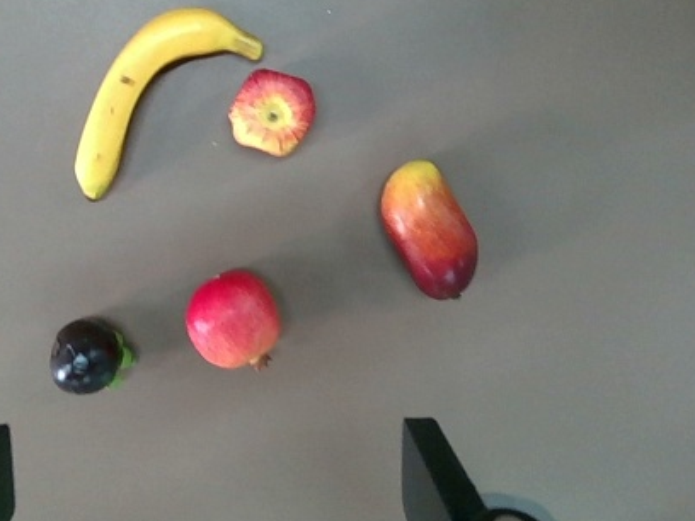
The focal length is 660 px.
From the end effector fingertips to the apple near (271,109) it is 35.9 centimetres.
